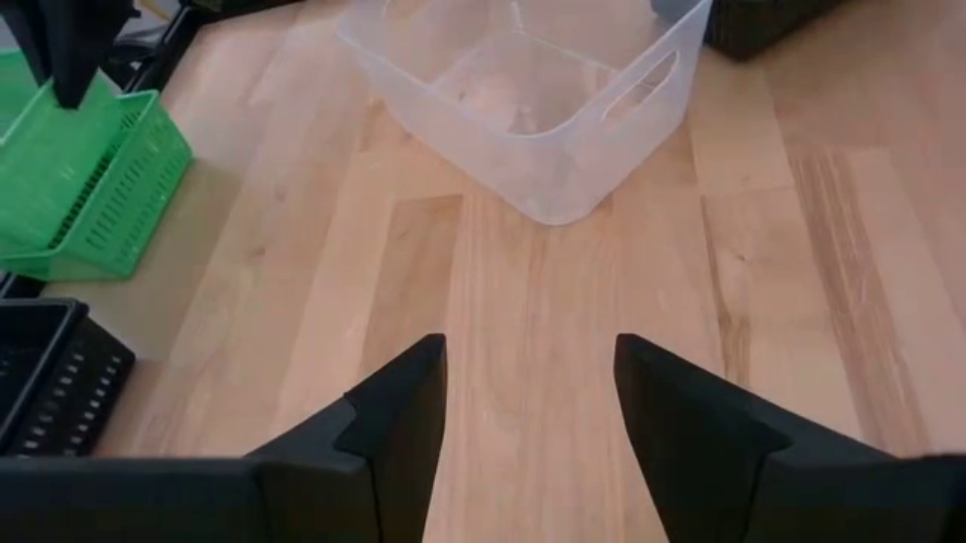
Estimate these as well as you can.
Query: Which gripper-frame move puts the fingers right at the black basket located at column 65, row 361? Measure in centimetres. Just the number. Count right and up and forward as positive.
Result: -24.4, -8.0, 13.8
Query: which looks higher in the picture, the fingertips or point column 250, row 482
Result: the fingertips
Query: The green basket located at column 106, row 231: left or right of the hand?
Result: left
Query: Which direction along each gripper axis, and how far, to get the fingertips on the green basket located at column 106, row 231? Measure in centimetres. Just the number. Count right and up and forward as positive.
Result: -27.7, -3.1, 23.1
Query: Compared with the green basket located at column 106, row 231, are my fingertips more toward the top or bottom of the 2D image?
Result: bottom
